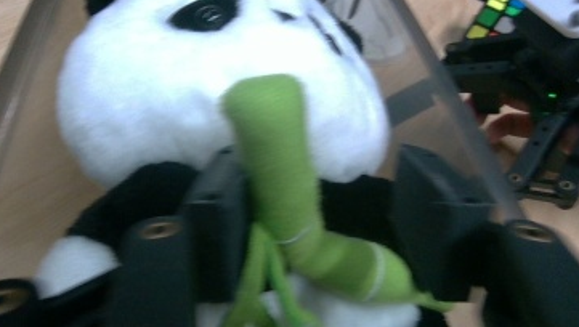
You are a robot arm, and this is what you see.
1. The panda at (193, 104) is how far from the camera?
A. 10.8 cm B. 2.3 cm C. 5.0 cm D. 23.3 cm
A
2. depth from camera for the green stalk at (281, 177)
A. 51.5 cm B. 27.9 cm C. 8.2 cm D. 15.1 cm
C
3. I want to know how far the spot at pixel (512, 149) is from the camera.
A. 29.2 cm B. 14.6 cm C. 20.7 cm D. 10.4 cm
A
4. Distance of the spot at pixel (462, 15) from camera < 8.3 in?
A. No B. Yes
A
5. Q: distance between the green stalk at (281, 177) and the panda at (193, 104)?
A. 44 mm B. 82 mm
A
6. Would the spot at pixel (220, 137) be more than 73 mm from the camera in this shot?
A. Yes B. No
A
